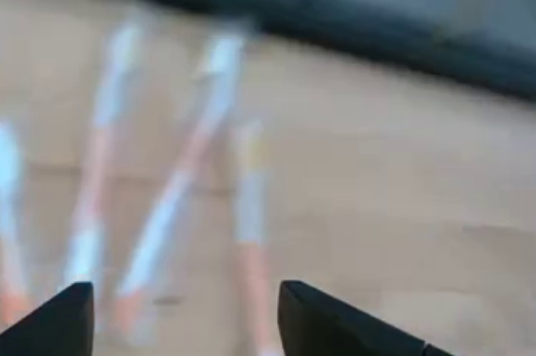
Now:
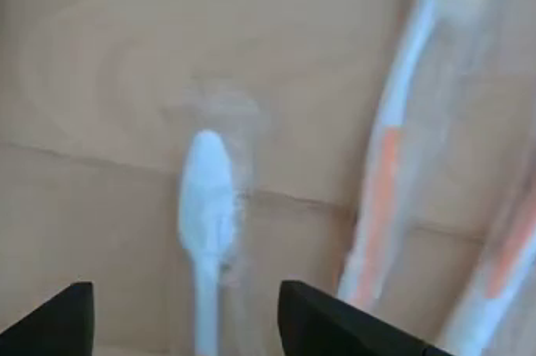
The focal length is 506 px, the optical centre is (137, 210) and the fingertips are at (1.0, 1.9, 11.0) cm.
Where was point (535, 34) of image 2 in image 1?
[164, 85]
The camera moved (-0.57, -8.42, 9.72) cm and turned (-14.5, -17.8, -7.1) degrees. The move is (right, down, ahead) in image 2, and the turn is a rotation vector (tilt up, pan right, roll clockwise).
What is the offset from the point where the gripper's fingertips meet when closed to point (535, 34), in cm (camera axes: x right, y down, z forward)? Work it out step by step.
Same point in image 1: (164, 85)
Lens distortion: small
Without the rotation = (164, 85) rotated by (14.5, 17.8, 7.1) degrees = (370, -64)
Parallax in x = 370 - 535 = -165 px
Pixels from centre = 370 - 137 = 233 px
Depth = (focal length × move right - pixels from centre × move ahead) / parallax = (506 × (-0.57) - 233 × 9.72) / (-165) = (-288.42 - 2264.76) / (-165) = -2553.18 / (-165) = 15.5 cm
Right of the camera ≈ 12.4 cm
Down from the camera ≈ -5.5 cm
From the fingertips = (right, down, depth) - fingertips = (12.4, -5.5, 15.5) - (1.0, 1.9, 11.0) = (11.4, -7.4, 4.5) cm
Between the fingers? no
